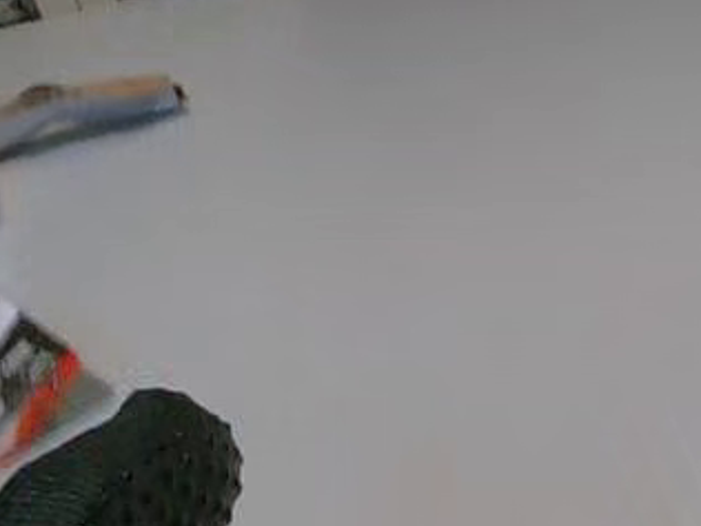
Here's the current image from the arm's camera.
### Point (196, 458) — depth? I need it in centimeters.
9.1 centimeters

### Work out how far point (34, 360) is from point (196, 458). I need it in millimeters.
163 millimeters

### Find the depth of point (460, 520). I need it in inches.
6.9 inches

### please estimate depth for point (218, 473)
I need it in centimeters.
9.6 centimeters

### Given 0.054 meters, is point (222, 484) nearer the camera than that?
no

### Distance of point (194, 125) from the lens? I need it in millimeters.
434 millimeters

